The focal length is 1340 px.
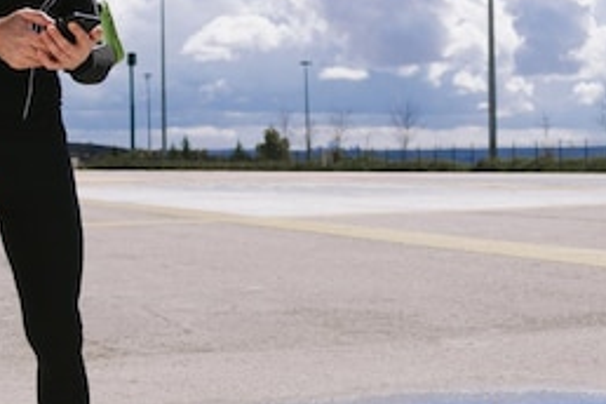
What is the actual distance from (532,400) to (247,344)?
2.06 metres

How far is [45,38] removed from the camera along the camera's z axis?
3.09 meters

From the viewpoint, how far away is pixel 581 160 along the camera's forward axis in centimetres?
5302

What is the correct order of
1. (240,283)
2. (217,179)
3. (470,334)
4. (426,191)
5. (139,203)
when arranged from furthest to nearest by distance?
(217,179) > (426,191) > (139,203) > (240,283) > (470,334)

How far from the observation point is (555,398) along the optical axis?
17.8 feet

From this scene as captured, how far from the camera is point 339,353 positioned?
6689 mm

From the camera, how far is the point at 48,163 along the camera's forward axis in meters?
3.33

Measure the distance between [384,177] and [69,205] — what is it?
4094 cm

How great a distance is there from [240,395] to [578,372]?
1555 millimetres

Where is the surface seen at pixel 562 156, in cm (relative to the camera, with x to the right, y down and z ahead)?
(1084, -191, 5535)

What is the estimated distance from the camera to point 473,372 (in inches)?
240

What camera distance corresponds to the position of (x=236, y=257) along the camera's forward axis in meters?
12.1

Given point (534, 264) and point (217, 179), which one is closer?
point (534, 264)

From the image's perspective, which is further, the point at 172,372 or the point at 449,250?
the point at 449,250

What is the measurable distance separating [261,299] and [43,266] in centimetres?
560

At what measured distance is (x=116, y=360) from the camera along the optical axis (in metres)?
6.64

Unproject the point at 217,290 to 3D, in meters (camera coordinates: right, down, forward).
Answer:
(-0.61, 0.62, 9.56)

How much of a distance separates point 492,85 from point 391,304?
1669 inches

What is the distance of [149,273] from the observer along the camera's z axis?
1085 centimetres

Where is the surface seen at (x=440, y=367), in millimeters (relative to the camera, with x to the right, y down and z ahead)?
(641, 772, 6227)

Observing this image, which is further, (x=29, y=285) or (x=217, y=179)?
(x=217, y=179)

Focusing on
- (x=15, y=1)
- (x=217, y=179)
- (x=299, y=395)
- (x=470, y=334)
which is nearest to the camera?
(x=15, y=1)

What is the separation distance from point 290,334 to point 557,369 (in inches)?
69.5
